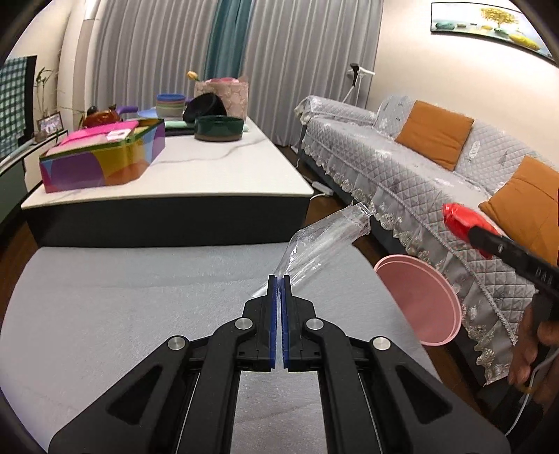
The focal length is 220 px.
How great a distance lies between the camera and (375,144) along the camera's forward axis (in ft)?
3.140

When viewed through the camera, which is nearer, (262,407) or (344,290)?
(262,407)

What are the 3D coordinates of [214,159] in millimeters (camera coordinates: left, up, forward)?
(135, 141, 414)

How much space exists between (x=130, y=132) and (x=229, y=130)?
0.293 m

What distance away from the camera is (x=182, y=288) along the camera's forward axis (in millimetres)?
270

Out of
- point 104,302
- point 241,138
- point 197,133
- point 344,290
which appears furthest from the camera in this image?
point 241,138

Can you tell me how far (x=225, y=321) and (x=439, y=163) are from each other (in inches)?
53.99

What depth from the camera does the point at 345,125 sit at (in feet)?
4.496

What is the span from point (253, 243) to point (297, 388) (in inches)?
9.60

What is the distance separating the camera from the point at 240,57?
1505mm

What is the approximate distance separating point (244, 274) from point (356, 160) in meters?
0.915

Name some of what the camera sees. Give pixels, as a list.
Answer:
- clear plastic wrapper [325, 240]

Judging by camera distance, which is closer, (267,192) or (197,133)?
(267,192)

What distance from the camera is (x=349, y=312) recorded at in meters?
0.283

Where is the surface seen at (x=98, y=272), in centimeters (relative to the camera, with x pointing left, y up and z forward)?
(28.9, -7.2, 24.6)

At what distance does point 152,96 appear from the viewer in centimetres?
147.1

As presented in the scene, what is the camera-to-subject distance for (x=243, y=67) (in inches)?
62.25

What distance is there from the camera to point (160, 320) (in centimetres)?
22.3
